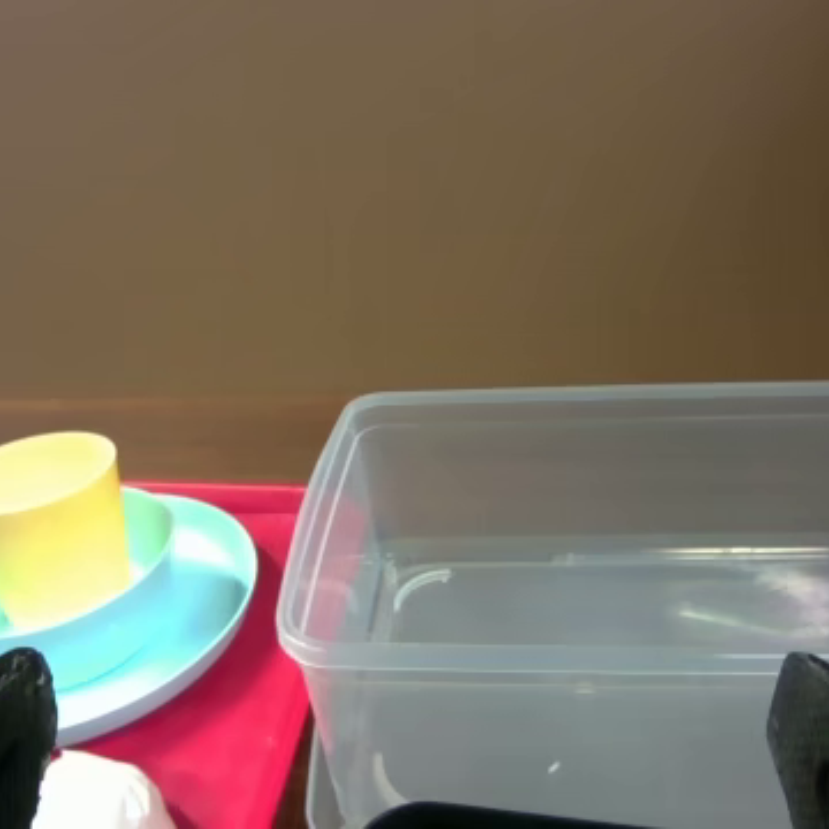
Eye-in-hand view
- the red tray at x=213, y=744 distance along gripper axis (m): 0.15
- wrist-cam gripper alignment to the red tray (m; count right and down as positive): -0.08, +0.19
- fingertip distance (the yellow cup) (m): 0.28
